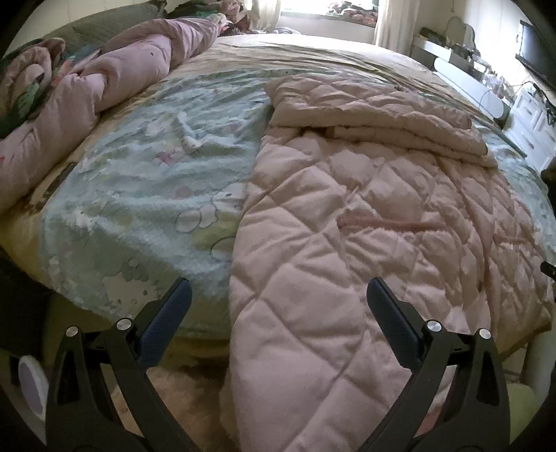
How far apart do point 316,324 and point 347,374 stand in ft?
0.121

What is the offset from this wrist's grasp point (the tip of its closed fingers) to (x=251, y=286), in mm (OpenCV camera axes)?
(-17, 8, 5)

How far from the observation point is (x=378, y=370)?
0.093 metres

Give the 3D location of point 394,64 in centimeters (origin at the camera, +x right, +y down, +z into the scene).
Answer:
(62.4, -83.9, 78.1)

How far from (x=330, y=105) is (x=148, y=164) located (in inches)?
12.03

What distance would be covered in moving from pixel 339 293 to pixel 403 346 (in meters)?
0.070

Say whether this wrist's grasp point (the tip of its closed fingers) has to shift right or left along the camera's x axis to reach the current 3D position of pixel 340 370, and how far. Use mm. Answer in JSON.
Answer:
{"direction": "right", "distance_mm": 35}

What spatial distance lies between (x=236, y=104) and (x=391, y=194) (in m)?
0.381

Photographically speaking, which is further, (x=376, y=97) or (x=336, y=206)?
(x=376, y=97)

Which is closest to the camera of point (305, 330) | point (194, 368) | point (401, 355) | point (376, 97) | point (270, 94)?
point (401, 355)

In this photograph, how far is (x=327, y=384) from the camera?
8.7cm

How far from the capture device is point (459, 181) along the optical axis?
24.2 cm

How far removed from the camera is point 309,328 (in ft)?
0.372

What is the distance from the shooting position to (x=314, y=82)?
0.316m

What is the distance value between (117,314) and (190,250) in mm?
139

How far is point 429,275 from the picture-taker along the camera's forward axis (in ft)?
0.503

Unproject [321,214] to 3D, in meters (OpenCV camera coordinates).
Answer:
(0.038, -0.006, 0.183)

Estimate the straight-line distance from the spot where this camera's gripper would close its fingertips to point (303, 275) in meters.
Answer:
0.019

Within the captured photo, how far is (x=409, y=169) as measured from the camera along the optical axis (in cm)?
23.2

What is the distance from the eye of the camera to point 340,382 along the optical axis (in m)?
0.089

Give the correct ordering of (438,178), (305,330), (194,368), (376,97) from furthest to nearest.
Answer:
(376,97)
(438,178)
(194,368)
(305,330)

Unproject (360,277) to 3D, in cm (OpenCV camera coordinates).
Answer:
(6.2, 4.2, 14.8)

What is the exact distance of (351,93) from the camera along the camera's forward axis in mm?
300

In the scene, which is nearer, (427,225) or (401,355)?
(401,355)

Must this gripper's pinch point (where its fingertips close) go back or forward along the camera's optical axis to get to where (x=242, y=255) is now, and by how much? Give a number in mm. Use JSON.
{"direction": "forward", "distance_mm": 26}

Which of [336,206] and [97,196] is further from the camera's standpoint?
[97,196]

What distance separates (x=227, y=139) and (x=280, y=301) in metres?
0.288
